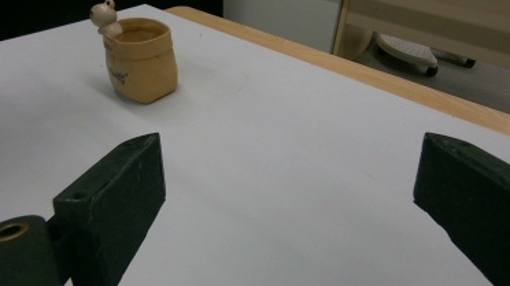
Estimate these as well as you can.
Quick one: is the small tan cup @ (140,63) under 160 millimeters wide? Yes.
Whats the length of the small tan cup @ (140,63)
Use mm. About 106 millimeters.
